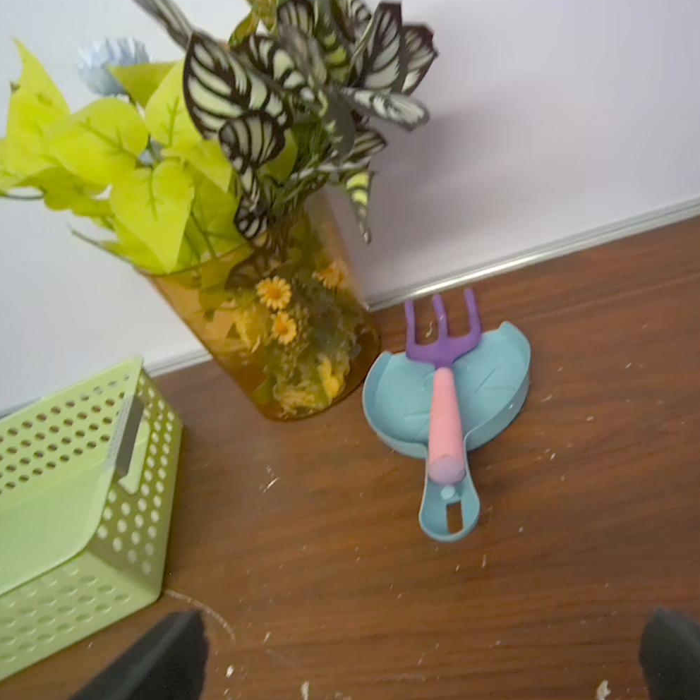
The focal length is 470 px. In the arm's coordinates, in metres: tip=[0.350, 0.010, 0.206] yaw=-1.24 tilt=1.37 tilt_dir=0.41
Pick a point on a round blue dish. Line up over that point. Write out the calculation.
Round blue dish: at (497, 378)
Going straight down, the gripper lands: below the picture
Gap right in the picture ≈ 0.017 m
Gap up in the picture ≈ 0.264 m
Picture right, in the arm's axes = (cos(yaw), sin(yaw)) = (cos(-1.24), sin(-1.24)) = (0.325, -0.946)
Picture up, in the arm's axes = (-sin(yaw), cos(yaw)) = (0.946, 0.325)
Move = gap right × picture right + gap up × picture up = 0.017 × (0.325, -0.946) + 0.264 × (0.946, 0.325) = (0.255, 0.070) m
Goal = tip + move = (0.350, 0.010) + (0.255, 0.070) = (0.605, 0.080) m
Distance to move = √(0.255² + 0.070²) = 0.264 m
Lined up to begin with (within 0.02 m)? 0.264 ≥ 0.02, so no
